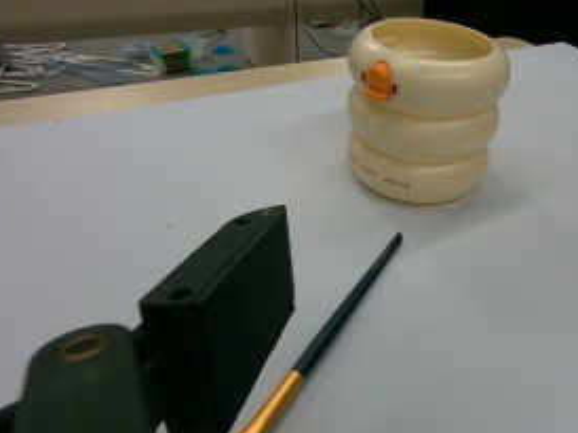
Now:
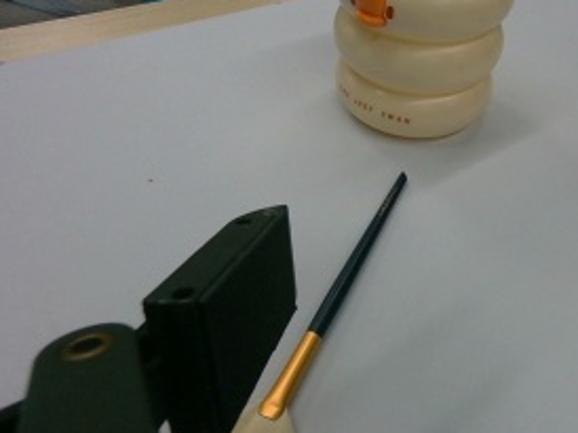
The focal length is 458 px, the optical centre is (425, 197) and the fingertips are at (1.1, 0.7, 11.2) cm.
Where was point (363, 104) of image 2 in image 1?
[368, 169]
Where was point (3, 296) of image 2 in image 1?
[16, 317]
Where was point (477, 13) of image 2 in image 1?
[474, 93]
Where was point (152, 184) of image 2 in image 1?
[170, 229]
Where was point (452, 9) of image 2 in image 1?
[451, 89]
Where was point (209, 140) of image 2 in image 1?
[226, 194]
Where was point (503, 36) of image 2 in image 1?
[498, 114]
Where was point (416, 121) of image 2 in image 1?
[415, 187]
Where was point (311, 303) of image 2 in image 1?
[299, 345]
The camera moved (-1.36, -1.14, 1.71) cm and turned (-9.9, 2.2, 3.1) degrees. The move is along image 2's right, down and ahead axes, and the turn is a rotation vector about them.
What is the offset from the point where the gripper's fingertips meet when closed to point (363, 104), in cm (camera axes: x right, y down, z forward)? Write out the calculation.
In image 1: (368, 169)
Lens distortion: small
Without the rotation = (368, 169) rotated by (9.9, -2.2, -3.1) degrees = (345, 91)
Parallax in x = 345 - 363 = -18 px
Pixels from centre = 345 - 425 = -80 px
Depth = (focal length × move right - pixels from centre × move ahead) / parallax = (458 × (-1.36) - (-80) × 1.71) / (-18) = (-622.88 - (-136.8)) / (-18) = -486.08 / (-18) = 27.0 cm
Right of the camera = (x - centre x) × depth / focal length = (363 - 425) × 27.0 / 458 = -3.7 cm
Down from the camera = (y - centre y) × depth / focal length = (104 - 197) × 27.0 / 458 = -5.5 cm
From the fingertips = (right, down, depth) - fingertips = (-3.7, -5.5, 27.0) - (1.1, 0.7, 11.2) = (-4.8, -6.2, 15.8) cm
Between the fingers? no
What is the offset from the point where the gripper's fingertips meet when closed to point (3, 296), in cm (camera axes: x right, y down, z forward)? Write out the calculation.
In image 1: (16, 317)
Lens distortion: small
Without the rotation = (16, 317) rotated by (9.9, -2.2, -3.1) degrees = (3, 260)
Parallax in y = 260 - 296 = -36 px
Pixels from centre = 260 - 197 = 63 px
Depth = (focal length × move down - pixels from centre × move ahead) / parallax = (458 × (-1.14) - 63 × 1.71) / (-36) = (-522.12 - 107.73) / (-36) = -629.85 / (-36) = 17.5 cm
Right of the camera ≈ -16.3 cm
Down from the camera ≈ 3.8 cm
From the fingertips = (right, down, depth) - fingertips = (-16.3, 3.8, 17.5) - (1.1, 0.7, 11.2) = (-17.4, 3.1, 6.3) cm
Between the fingers? no
